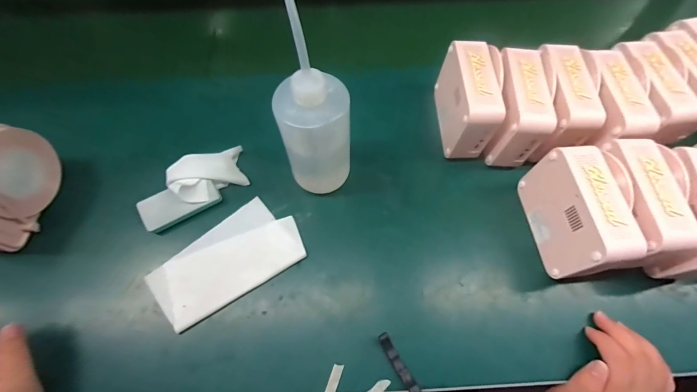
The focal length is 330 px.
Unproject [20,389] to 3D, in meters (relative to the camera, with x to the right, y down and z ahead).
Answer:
(-0.300, 0.177, 0.303)

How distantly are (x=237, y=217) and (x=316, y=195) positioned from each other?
0.338ft

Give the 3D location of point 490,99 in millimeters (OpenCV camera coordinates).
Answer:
(163, -110, 377)

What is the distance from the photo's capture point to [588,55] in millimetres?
400

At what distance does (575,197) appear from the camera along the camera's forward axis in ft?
1.096

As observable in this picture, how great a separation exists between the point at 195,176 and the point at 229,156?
0.051m

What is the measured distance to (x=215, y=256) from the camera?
39.1 cm

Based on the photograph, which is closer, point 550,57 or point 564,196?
point 564,196

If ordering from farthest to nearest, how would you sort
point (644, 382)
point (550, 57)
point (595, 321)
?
1. point (550, 57)
2. point (595, 321)
3. point (644, 382)

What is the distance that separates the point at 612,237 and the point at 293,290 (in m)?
0.325

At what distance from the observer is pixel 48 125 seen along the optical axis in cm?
33.2

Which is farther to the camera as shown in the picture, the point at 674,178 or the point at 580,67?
the point at 580,67

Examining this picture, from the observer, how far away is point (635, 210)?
0.323 metres

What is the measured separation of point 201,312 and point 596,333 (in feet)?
1.396

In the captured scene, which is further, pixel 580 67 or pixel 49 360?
pixel 580 67

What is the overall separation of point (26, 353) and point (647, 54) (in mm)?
760

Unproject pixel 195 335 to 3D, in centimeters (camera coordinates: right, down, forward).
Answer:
(-16.5, 15.1, 35.6)

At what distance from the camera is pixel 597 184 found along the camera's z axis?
1.073 feet

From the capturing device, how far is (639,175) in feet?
1.090

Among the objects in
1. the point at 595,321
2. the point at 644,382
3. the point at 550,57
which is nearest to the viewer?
the point at 644,382

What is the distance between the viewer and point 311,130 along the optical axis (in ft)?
1.094

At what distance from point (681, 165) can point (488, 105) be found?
0.200 meters

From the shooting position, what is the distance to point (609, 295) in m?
0.376
